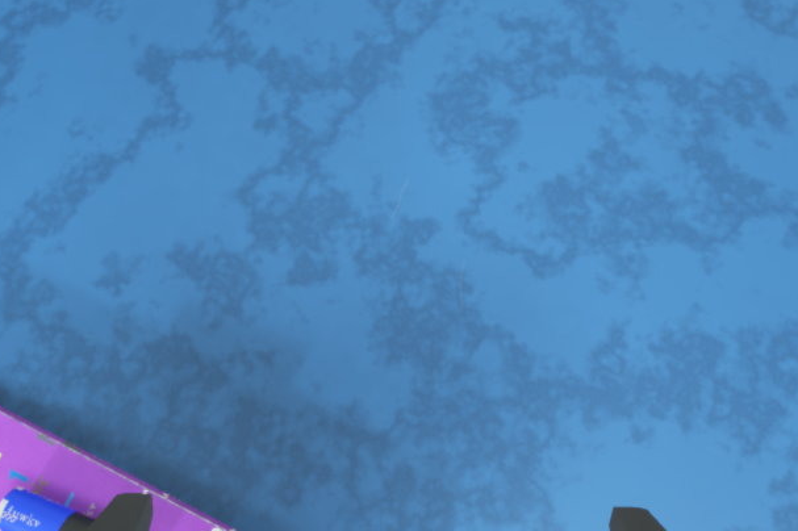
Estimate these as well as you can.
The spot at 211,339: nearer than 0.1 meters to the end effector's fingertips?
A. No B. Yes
A. No
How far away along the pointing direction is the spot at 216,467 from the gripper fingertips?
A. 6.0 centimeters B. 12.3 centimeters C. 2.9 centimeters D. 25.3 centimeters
B. 12.3 centimeters
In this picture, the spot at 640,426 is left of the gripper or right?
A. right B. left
A. right
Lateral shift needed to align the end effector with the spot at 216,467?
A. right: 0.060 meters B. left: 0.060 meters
B. left: 0.060 meters
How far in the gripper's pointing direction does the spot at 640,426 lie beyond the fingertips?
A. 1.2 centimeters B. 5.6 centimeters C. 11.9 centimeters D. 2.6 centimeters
C. 11.9 centimeters
